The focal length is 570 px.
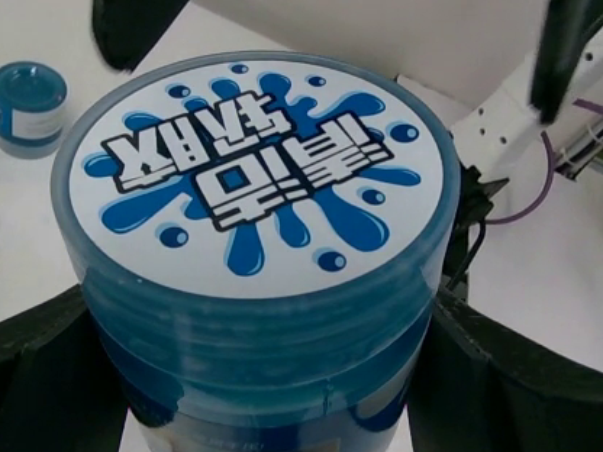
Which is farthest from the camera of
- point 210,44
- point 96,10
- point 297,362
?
point 210,44

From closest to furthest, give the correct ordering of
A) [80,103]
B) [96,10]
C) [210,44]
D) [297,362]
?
[297,362], [96,10], [80,103], [210,44]

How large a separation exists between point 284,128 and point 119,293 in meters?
0.039

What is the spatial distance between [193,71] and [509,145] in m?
0.470

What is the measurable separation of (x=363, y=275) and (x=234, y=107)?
41 millimetres

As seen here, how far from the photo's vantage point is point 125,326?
3.16 inches

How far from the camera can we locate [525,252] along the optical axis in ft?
2.452

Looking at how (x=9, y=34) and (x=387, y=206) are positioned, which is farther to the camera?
(x=9, y=34)

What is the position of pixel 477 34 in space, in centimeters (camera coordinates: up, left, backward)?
(26.9, -24.6, -78.9)

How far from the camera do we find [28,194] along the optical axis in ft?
1.722

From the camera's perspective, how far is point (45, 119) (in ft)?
1.672

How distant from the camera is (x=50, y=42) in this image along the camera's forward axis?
25.27 inches

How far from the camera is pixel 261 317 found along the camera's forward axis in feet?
0.234

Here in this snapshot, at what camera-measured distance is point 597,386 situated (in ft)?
0.236

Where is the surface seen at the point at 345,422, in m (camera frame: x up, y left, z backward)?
(-0.032, -0.007, -0.094)

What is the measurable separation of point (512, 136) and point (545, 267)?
294mm

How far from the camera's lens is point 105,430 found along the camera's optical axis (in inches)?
4.57

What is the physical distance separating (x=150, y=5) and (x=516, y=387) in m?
0.113

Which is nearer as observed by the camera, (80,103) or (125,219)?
(125,219)

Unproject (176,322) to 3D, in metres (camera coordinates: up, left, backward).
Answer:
(-0.012, 0.016, -0.073)

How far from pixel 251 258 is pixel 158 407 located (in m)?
0.036

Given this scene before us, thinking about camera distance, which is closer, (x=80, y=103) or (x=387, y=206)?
(x=387, y=206)

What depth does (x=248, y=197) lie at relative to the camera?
0.273 ft
